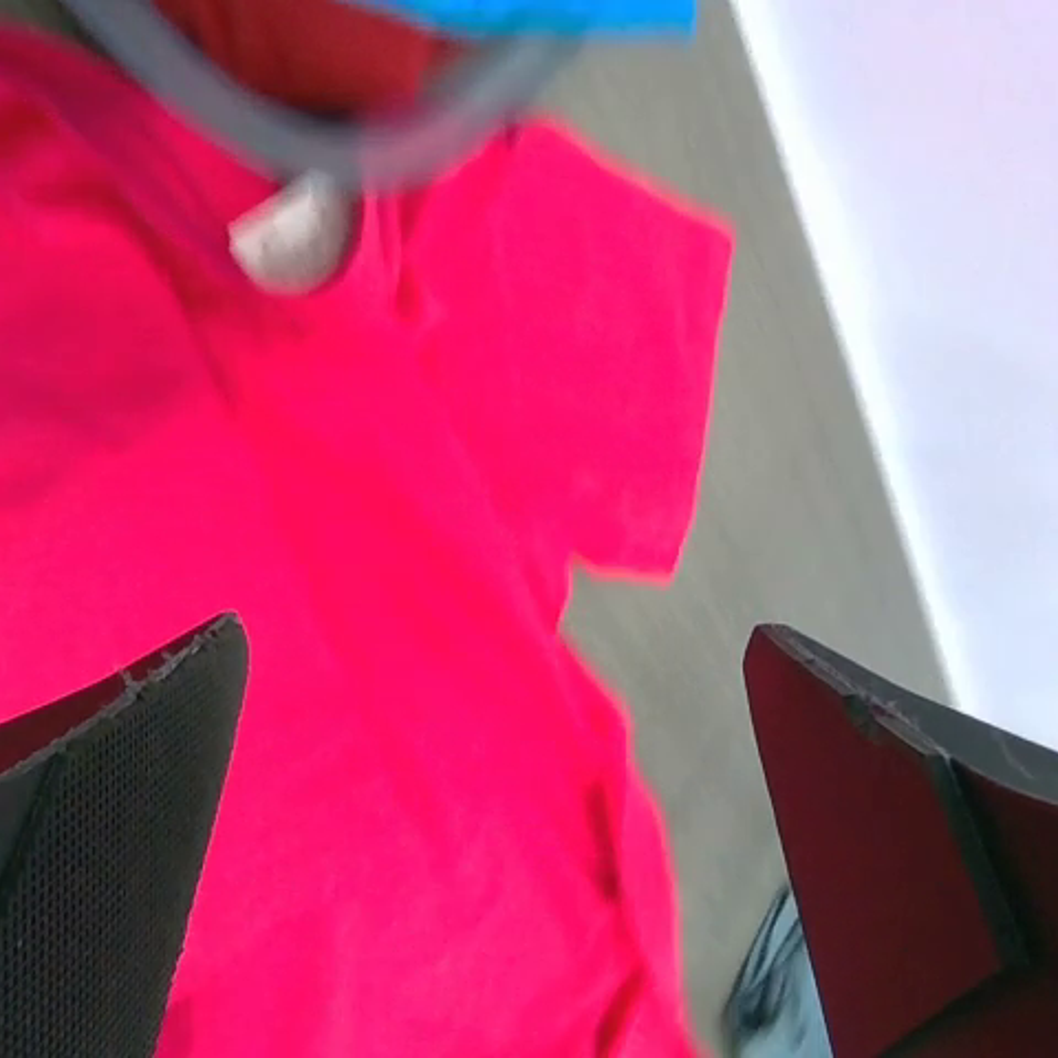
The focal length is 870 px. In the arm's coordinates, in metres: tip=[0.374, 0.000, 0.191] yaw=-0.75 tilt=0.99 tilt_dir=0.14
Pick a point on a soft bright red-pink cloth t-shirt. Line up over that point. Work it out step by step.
Soft bright red-pink cloth t-shirt: at (115, 446)
Where the gripper would land: (123, 523)
Offset right in the picture ~ -0.001 m
Offset up in the picture ~ 0.024 m
Picture right, in the arm's axes = (cos(yaw), sin(yaw)) = (cos(-0.75), sin(-0.75)) = (0.732, -0.682)
Picture up, in the arm's axes = (-sin(yaw), cos(yaw)) = (0.682, 0.732)
Move = offset right * picture right + offset up * picture up = -0.001 * (0.732, -0.682) + 0.024 * (0.682, 0.732) = (0.016, 0.018) m
Goal = tip + move = (0.374, 0.000) + (0.016, 0.018) = (0.390, 0.018) m
Distance to move = sqrt(0.016**2 + 0.018**2) = 0.024 m
Lined up before the move (within 0.02 m)? 0.024 >= 0.02, so no
